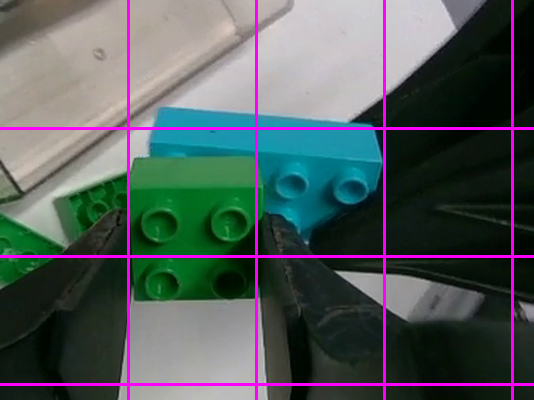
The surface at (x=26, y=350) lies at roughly sixty-six millimetres from the camera.
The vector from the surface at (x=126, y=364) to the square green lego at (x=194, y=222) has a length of two hundred forty-four millimetres.
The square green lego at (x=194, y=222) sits one hundred thirty-six millimetres from the camera.
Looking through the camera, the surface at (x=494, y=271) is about one hundred seventy-five millimetres away.
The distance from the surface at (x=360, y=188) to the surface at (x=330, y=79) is three hundred thirty-nine millimetres.
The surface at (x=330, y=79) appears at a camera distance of four hundred eighty-seven millimetres.
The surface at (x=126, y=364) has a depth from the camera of three hundred fifty-one millimetres.
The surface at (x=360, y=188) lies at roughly one hundred sixty-three millimetres from the camera.
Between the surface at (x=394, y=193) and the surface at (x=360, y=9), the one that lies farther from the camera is the surface at (x=360, y=9).
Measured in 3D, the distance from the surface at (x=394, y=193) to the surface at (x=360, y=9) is four hundred two millimetres.
